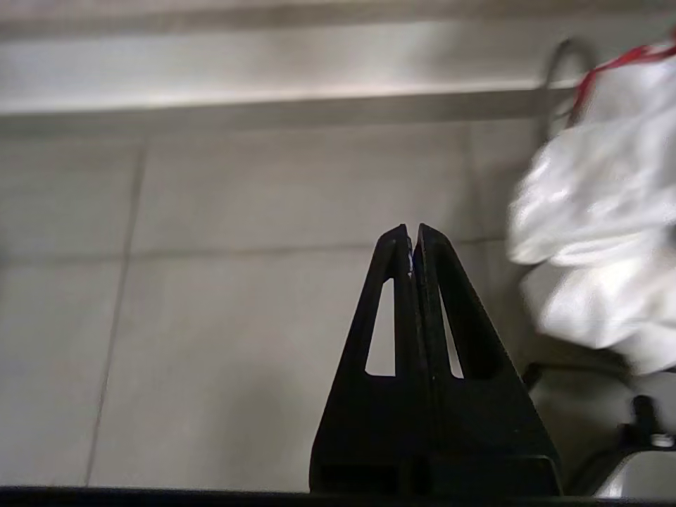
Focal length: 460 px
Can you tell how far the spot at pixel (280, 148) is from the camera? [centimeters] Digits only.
84.3
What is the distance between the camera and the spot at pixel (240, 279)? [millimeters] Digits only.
767
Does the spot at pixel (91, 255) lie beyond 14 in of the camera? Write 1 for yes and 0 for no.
1
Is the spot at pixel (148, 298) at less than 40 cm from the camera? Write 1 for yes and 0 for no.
0
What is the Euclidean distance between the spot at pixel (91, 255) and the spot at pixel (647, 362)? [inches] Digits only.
32.3
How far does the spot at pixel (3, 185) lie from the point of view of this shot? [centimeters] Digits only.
87.8
